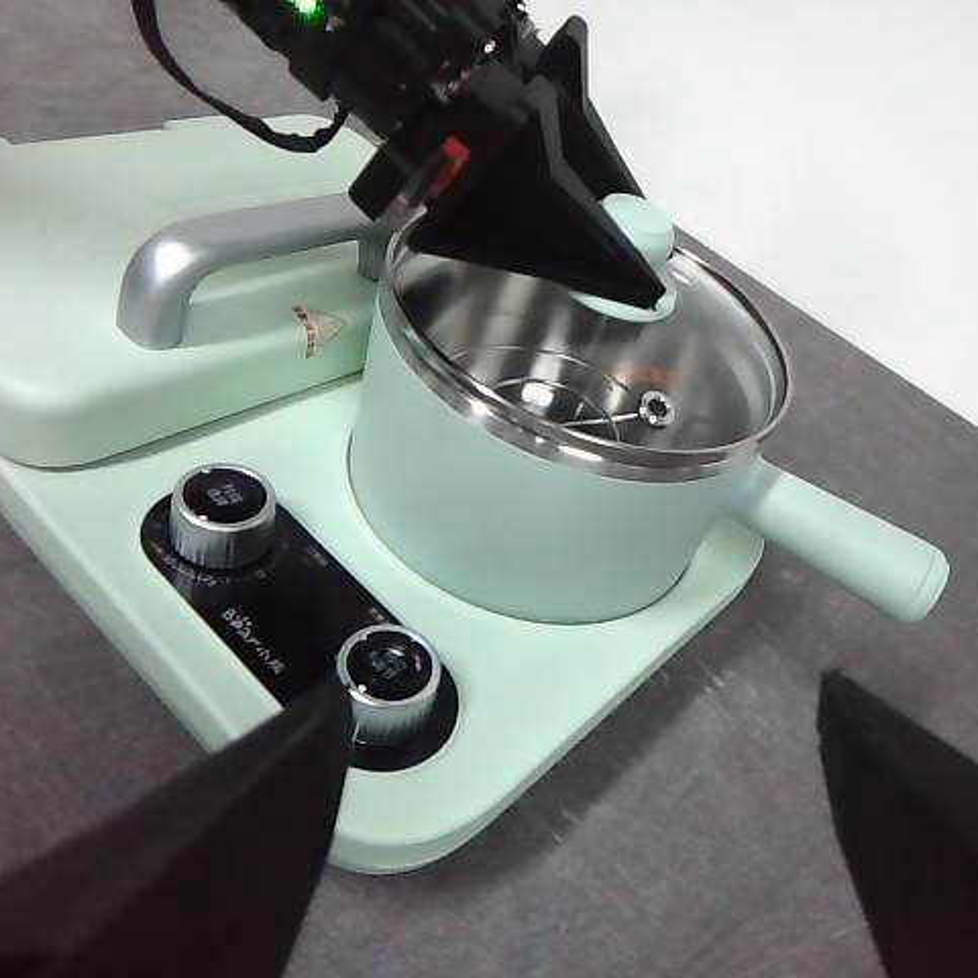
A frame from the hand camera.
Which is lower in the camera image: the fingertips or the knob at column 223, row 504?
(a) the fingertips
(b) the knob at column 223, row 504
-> a
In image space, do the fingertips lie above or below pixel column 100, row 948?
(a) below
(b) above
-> b
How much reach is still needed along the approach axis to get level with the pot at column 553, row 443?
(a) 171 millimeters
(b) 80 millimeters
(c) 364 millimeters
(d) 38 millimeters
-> a
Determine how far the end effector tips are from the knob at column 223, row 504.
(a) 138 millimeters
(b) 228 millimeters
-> b
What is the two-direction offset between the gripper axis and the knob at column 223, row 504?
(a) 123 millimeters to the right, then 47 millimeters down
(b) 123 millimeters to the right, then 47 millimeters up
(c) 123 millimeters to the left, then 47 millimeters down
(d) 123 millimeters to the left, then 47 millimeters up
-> c
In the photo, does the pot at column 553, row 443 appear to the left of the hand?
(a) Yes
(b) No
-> a
